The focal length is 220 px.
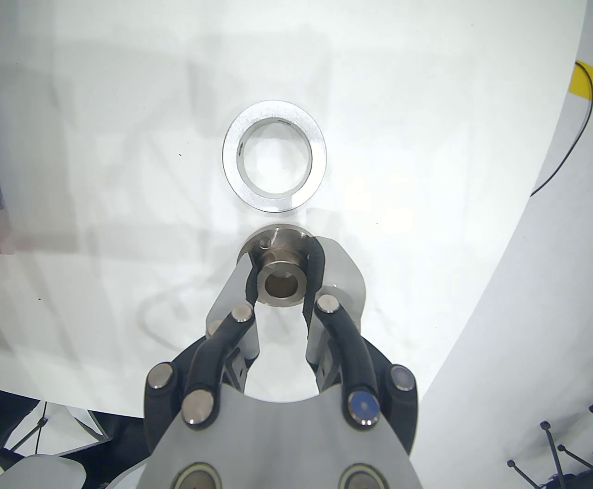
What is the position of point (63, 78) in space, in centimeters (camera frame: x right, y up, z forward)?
(-12.4, 9.4, 10.5)

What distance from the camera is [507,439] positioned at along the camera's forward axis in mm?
1175

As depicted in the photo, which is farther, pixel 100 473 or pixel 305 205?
pixel 100 473

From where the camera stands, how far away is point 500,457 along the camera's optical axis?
1.22 metres

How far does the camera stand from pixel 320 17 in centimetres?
9.9

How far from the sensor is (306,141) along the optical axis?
119 mm

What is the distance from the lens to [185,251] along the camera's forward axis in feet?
0.49

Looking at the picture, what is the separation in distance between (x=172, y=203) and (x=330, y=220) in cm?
9.9

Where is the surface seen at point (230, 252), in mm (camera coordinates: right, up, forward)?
(-42, -2, 150)

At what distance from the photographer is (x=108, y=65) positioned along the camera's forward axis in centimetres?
10.4

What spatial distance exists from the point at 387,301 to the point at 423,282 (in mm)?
28

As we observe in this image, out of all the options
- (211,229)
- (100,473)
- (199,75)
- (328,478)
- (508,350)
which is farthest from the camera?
(508,350)

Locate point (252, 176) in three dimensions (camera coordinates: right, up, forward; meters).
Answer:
(-0.024, 0.043, 0.129)

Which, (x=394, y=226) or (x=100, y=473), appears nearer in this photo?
(x=394, y=226)

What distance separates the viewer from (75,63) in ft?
0.34

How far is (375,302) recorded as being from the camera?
0.551 feet

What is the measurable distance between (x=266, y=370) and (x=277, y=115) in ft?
0.63

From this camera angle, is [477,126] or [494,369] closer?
[477,126]

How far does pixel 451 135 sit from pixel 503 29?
6.0 cm

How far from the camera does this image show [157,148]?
123 millimetres

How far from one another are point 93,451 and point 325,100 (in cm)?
81.5

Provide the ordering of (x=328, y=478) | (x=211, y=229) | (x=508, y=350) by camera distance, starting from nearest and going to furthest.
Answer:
(x=328, y=478)
(x=211, y=229)
(x=508, y=350)

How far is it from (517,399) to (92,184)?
1.80 meters
